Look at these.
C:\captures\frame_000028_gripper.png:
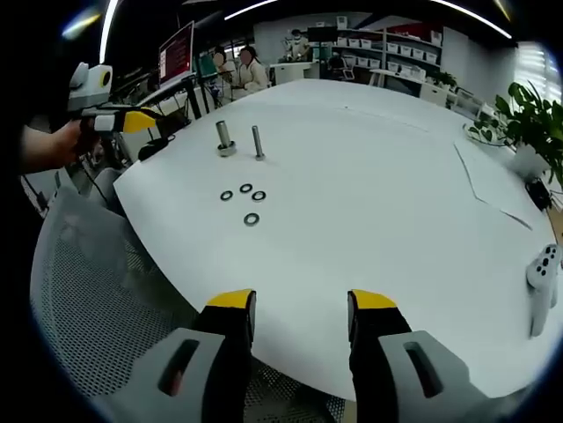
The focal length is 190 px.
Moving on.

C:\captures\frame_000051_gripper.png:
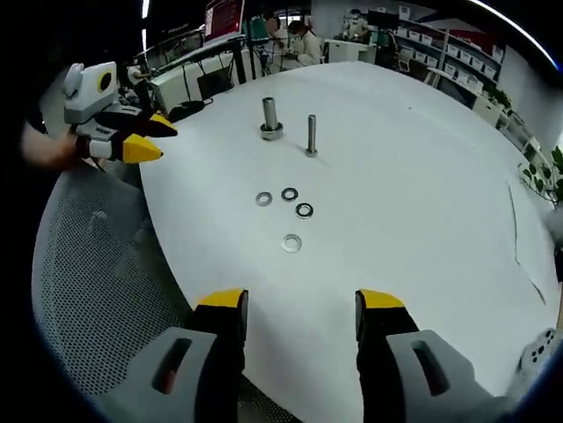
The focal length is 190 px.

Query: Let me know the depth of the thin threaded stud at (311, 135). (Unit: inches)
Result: 8.9
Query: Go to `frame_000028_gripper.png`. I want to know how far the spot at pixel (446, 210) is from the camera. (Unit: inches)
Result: 7.7
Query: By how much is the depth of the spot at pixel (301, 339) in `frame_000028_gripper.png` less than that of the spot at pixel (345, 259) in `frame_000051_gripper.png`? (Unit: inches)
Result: 1.6
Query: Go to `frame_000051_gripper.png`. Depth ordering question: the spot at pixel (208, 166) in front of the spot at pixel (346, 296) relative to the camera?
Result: Nope.
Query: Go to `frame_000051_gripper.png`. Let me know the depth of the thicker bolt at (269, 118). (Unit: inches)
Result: 9.9
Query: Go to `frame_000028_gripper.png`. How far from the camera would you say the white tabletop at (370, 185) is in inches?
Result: 9.5
